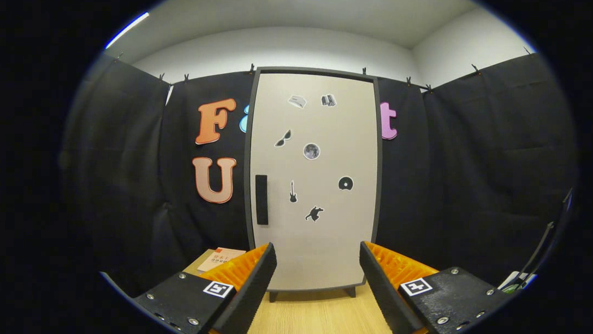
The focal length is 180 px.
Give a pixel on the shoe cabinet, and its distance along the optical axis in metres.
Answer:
[312,186], 0.472 metres

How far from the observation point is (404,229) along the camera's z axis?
1055 millimetres

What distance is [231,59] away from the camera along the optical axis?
4.006 ft

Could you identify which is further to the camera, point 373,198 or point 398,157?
point 398,157

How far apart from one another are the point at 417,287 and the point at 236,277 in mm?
107

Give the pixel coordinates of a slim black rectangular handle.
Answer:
(261,199)

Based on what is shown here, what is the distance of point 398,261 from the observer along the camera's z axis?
0.09 m

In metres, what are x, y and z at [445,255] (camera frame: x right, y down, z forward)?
(1.014, 0.712, 0.760)

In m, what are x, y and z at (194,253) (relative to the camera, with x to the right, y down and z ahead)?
(-0.694, 0.634, 0.909)

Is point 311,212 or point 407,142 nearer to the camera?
point 311,212

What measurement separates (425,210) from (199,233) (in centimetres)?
160.5

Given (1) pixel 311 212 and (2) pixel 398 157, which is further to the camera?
(2) pixel 398 157

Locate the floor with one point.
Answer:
(317, 322)

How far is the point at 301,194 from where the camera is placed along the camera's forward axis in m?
0.47

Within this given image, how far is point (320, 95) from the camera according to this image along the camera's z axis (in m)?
0.48

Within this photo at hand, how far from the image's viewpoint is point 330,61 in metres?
1.34

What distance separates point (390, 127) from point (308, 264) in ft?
3.65

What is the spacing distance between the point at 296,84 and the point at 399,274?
54.4 centimetres

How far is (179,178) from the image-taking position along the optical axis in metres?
0.95

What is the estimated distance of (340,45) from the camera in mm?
1375
